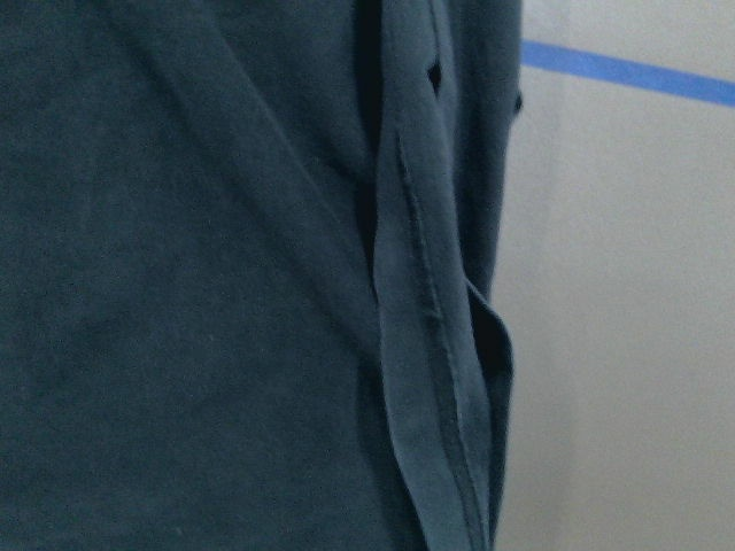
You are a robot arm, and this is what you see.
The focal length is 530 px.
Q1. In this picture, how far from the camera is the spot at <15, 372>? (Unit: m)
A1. 0.177 meters

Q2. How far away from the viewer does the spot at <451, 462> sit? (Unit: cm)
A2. 18.3 centimeters

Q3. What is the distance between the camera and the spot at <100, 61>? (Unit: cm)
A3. 18.1 centimeters

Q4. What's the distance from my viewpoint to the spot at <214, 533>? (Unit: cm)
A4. 17.9 centimeters

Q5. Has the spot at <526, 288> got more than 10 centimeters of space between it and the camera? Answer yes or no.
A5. yes

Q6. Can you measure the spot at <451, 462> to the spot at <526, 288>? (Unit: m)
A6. 0.071 meters

